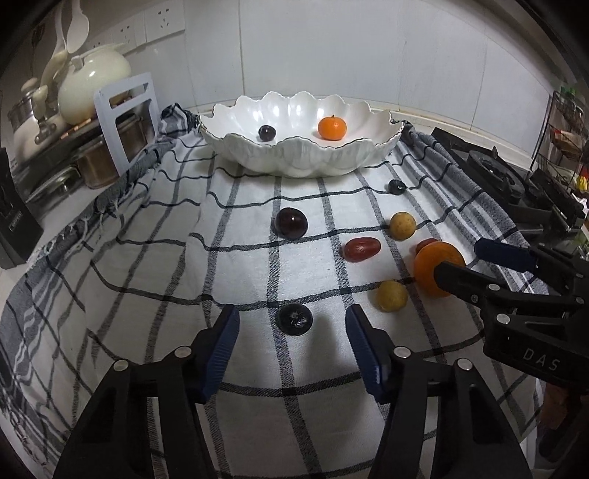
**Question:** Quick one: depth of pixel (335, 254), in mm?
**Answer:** 187 millimetres

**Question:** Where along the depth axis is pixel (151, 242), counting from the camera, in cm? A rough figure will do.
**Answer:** 20 centimetres

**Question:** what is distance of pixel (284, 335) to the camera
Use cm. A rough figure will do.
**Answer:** 14 centimetres

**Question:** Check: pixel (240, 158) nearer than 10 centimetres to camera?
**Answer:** no

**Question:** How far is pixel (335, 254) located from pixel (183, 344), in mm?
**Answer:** 138 millimetres

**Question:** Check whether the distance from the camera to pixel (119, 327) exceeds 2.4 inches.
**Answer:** yes

